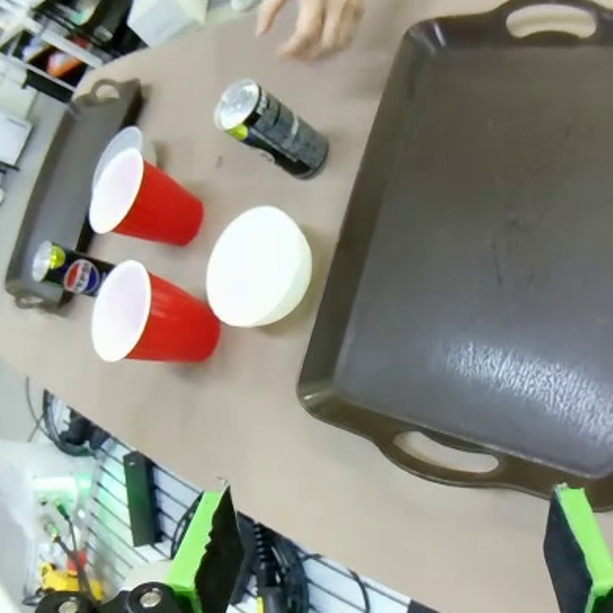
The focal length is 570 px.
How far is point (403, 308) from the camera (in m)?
0.469
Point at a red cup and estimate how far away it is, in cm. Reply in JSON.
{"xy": [138, 201], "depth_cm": 54.2}
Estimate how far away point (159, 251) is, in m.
0.669
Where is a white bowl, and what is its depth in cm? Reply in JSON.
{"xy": [261, 257], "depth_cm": 51.8}
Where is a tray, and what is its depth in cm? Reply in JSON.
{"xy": [500, 304], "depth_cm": 42.5}
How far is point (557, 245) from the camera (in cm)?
41.0
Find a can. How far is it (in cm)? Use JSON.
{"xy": [250, 115], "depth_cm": 45.5}
